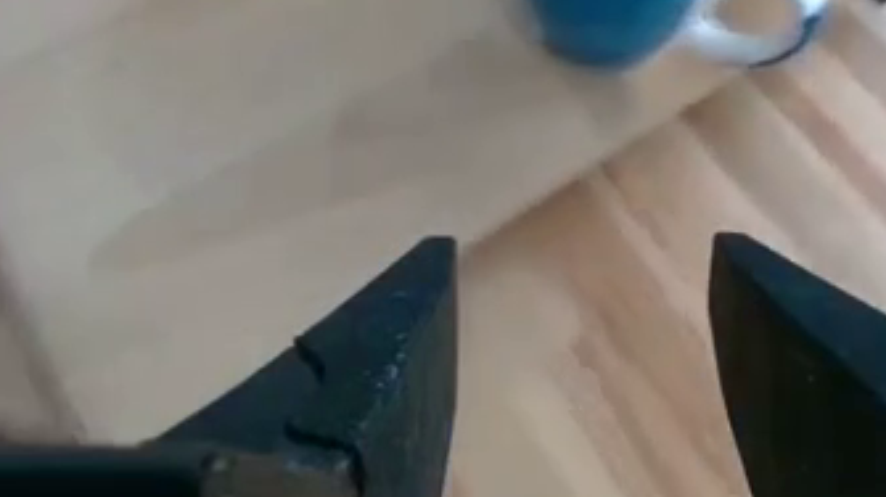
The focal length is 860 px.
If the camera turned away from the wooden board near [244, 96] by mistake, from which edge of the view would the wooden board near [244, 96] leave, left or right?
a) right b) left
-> b) left
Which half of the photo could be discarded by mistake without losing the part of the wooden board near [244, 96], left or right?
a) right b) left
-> a) right
